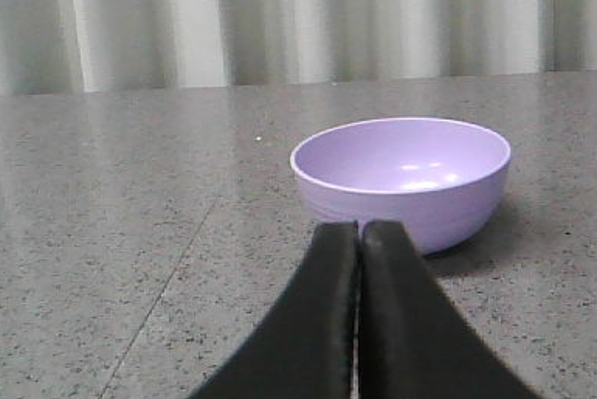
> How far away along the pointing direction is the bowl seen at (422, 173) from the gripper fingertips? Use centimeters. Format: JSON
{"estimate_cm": 35.3}
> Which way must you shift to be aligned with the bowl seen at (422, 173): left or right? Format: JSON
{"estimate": "right"}
